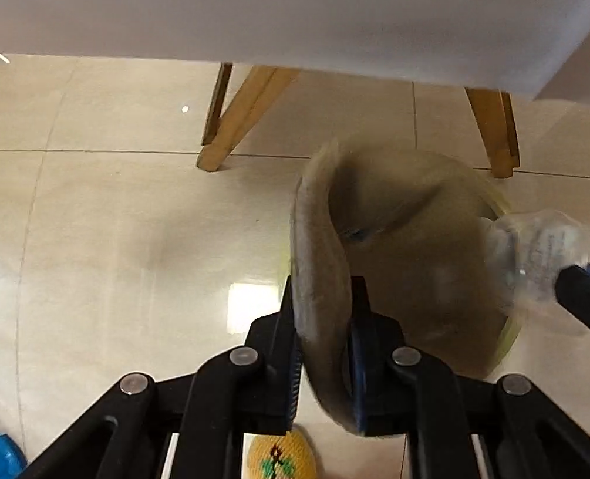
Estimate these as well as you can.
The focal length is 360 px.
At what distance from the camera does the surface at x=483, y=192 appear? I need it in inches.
About 4.7 inches
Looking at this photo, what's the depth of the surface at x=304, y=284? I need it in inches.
About 3.5 inches
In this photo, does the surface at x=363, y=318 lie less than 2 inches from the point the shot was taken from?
No
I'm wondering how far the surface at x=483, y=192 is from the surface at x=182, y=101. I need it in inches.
About 26.0 inches
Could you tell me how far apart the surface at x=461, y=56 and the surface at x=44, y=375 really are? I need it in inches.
About 33.7 inches
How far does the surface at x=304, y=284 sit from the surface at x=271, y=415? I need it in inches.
About 1.3 inches
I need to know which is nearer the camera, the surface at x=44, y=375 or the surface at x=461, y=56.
The surface at x=461, y=56
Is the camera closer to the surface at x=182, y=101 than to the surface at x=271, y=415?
No
